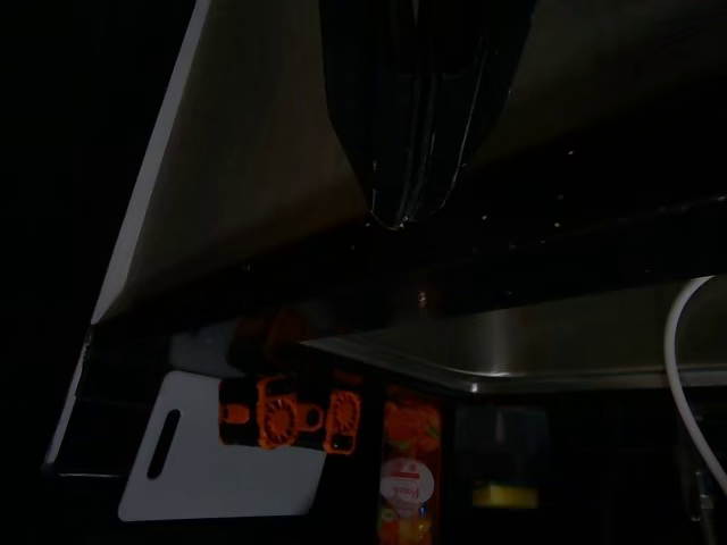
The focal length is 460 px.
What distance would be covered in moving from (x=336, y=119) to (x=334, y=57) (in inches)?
0.43

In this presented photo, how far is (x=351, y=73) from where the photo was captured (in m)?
0.072

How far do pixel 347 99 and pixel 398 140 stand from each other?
1.1 centimetres

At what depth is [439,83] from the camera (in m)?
0.071

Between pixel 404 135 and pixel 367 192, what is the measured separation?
0.055 feet

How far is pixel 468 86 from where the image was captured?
2.89 inches

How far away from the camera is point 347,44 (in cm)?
6.9

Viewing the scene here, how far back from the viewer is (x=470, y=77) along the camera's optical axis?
2.87 inches

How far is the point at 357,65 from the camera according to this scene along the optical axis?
0.071m

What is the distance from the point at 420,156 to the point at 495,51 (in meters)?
0.020

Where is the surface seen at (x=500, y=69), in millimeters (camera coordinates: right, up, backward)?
(23, 32, -76)

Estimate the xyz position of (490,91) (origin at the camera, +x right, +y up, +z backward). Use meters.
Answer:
(0.021, 0.029, -0.077)

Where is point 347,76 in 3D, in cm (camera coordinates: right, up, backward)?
(-0.3, 3.0, -7.2)

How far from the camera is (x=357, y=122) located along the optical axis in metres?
0.077

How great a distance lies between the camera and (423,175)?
8.5 centimetres

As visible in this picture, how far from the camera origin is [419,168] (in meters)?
0.084
